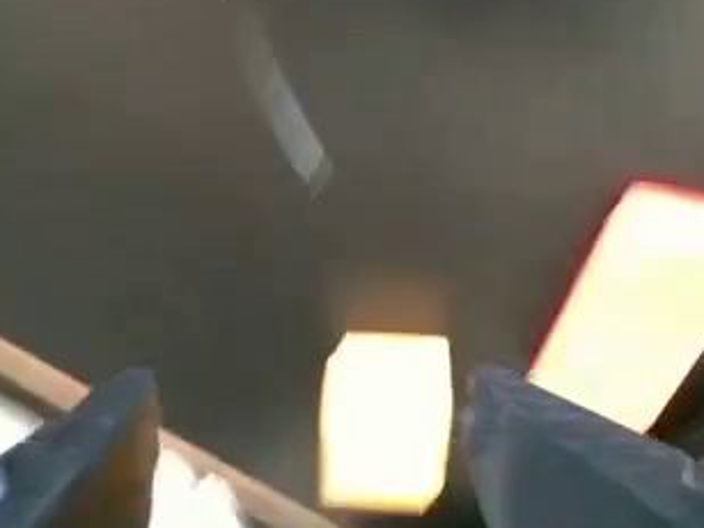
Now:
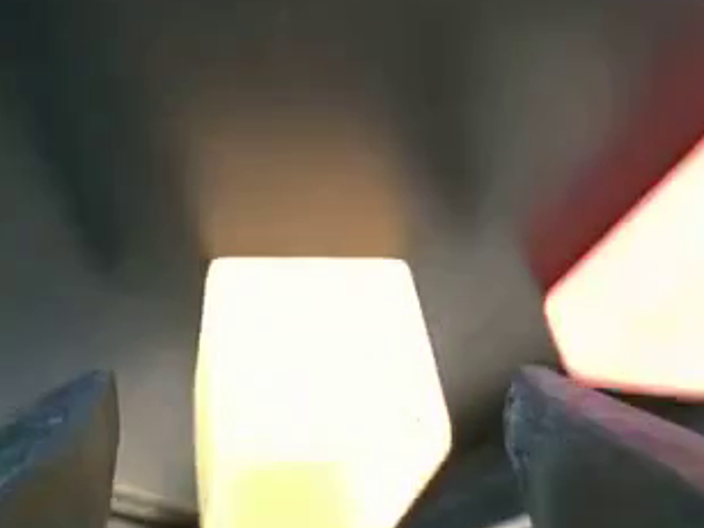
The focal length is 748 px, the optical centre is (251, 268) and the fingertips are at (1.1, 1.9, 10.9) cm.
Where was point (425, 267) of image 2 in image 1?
[455, 341]
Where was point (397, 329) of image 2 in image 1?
[435, 379]
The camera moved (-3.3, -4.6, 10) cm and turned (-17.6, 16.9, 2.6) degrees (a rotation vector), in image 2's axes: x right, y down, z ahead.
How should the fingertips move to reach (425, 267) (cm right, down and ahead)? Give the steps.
Same point in image 1: (455, 341)
Lens distortion: small
Without the rotation = (455, 341) rotated by (17.6, -16.9, -2.6) degrees = (227, 104)
Shift in x = 227 - 425 = -198 px
Pixels from centre = 227 - 251 = -24 px
Depth = (focal length × move right - pixels from centre × move ahead) / shift = (748 × (-3.3) - (-24) × 10) / (-198) = (-2468.4 - (-240)) / (-198) = -2228.4 / (-198) = 11.3 cm
Right of the camera = (x - centre x) × depth / focal length = (425 - 251) × 11.3 / 748 = 2.6 cm
Down from the camera = (y - centre y) × depth / focal length = (267 - 268) × 11.3 / 748 = 0.0 cm
Offset = (right, down, depth) - fingertips = (2.6, 0.0, 11.3) - (1.1, 1.9, 10.9) = (1.5, -1.9, 0.4) cm
Between the fingers? maybe
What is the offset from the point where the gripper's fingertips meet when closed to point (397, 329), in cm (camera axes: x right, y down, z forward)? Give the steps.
Same point in image 1: (435, 379)
Lens distortion: small
Without the rotation = (435, 379) rotated by (17.6, -16.9, -2.6) degrees = (209, 143)
Shift in x = 209 - 397 = -188 px
Pixels from centre = 209 - 251 = -42 px
Depth = (focal length × move right - pixels from centre × move ahead) / shift = (748 × (-3.3) - (-42) × 10) / (-188) = (-2468.4 - (-420)) / (-188) = -2048.4 / (-188) = 10.9 cm
Right of the camera = (x - centre x) × depth / focal length = (397 - 251) × 10.9 / 748 = 2.1 cm
Down from the camera = (y - centre y) × depth / focal length = (329 - 268) × 10.9 / 748 = 0.9 cm
Offset = (right, down, depth) - fingertips = (2.1, 0.9, 10.9) - (1.1, 1.9, 10.9) = (1.0, -1.0, 0.0) cm
Between the fingers? yes
